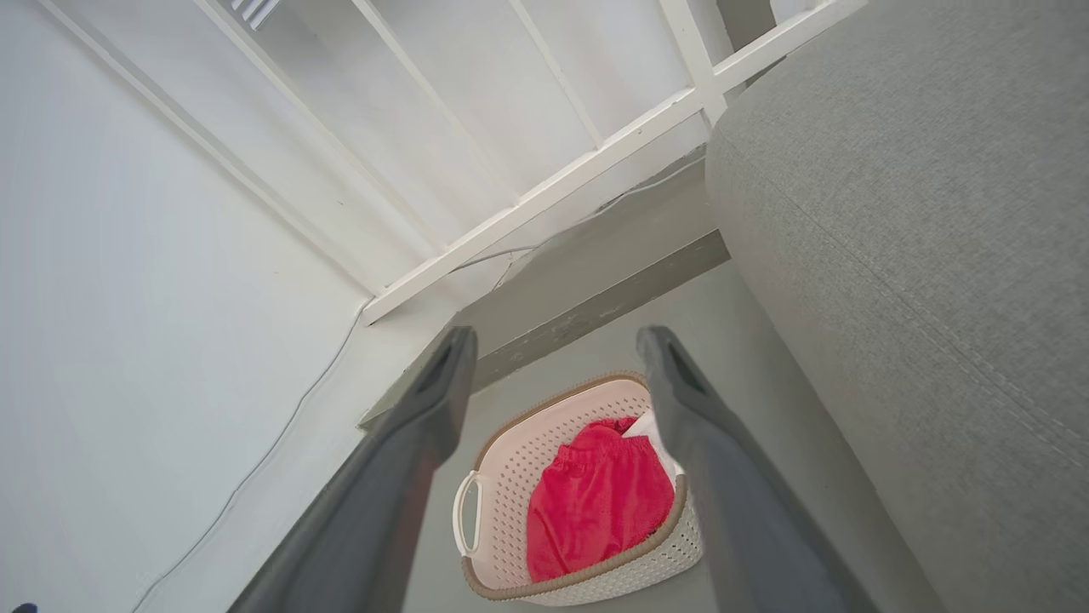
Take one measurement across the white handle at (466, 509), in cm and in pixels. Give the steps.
Physical size ≈ 9.9 cm
Endpoints: (464, 556), (469, 472)
Apparent size = √((469 − 464)² + (556 − 472)²) = 84 px
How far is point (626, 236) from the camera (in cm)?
87.4
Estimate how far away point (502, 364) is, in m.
0.89
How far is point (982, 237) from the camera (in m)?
0.19
